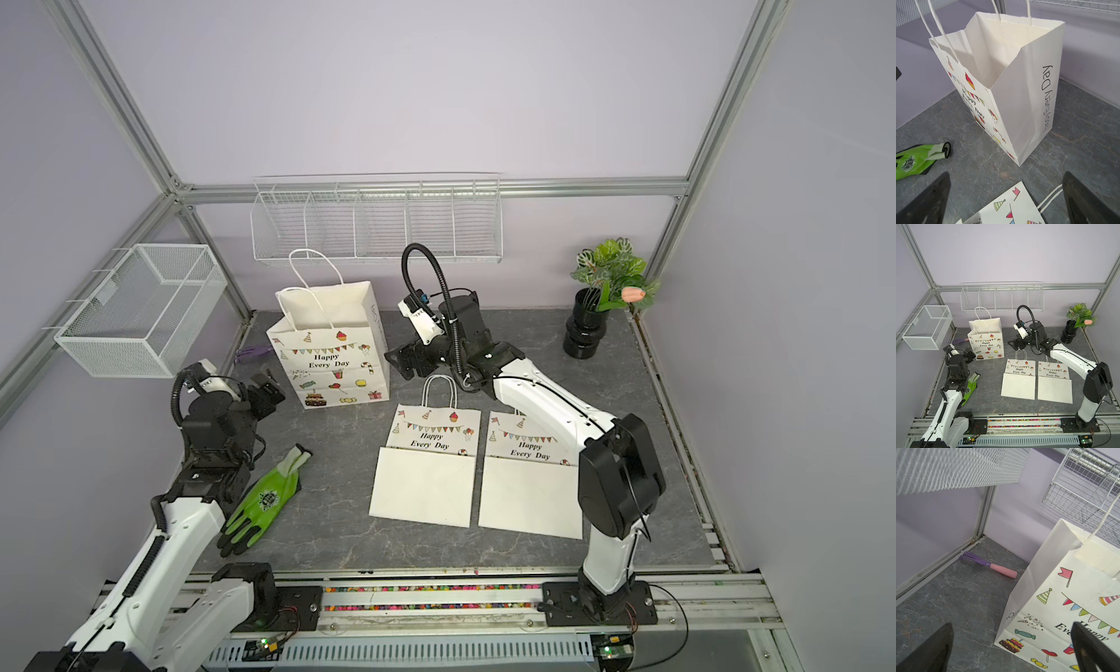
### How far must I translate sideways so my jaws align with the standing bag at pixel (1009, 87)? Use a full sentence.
The side offset from the fingertips to the standing bag at pixel (1009, 87) works out to 4 mm to the right.

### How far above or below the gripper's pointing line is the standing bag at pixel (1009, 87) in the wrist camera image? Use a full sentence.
From the hand camera's perspective, the standing bag at pixel (1009, 87) is offset from the gripper centerline by 40 mm up.

